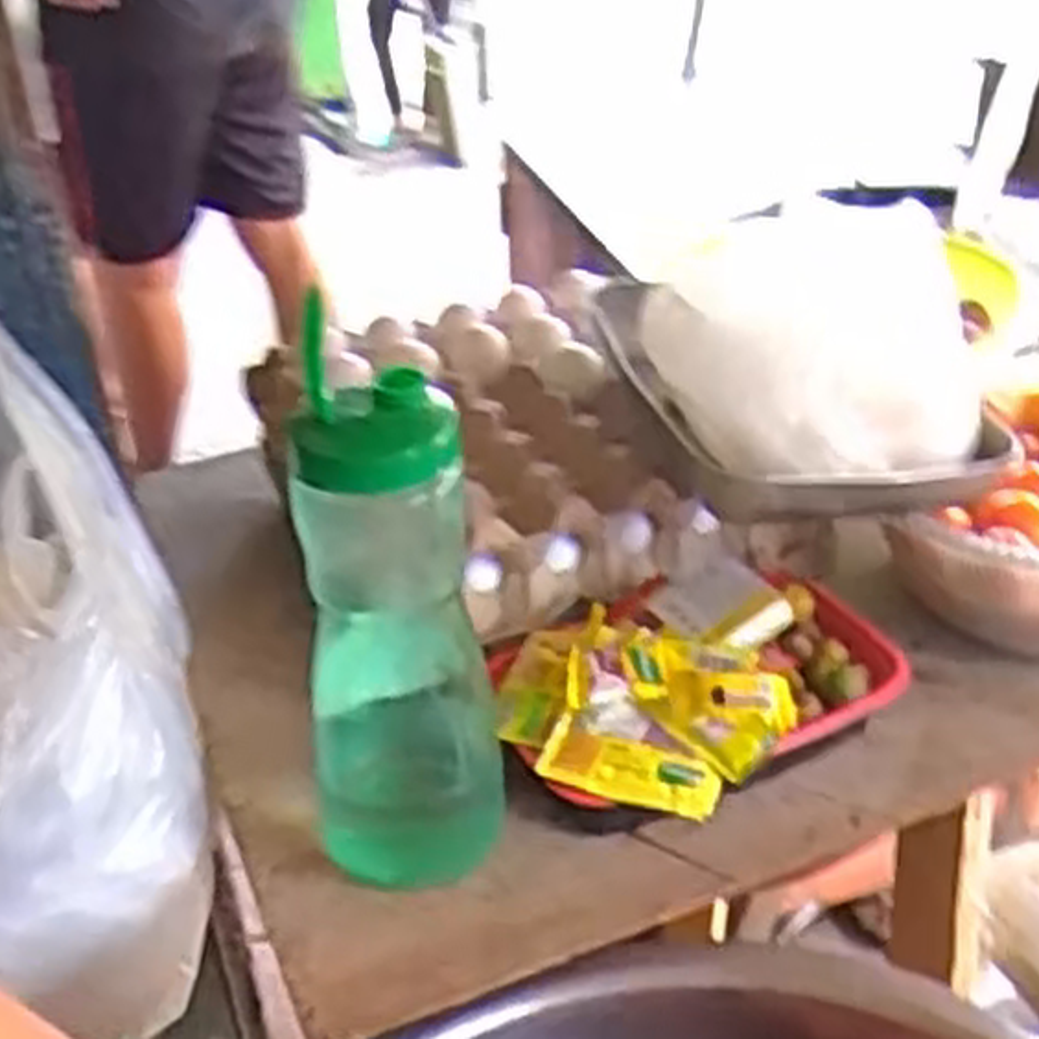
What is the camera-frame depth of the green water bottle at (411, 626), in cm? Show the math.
Opposite edges: (317, 289), (370, 884)
Actual span across the view ≈ 26.6 cm
Apparent span = √((370 − 317)² + (884 − 289)²) = 597 px
Focal length ≈ 1450 px
Depth = focal length × actual span ÷ apparent span = 1450 × 26.6 ÷ 597 = 64.6 cm
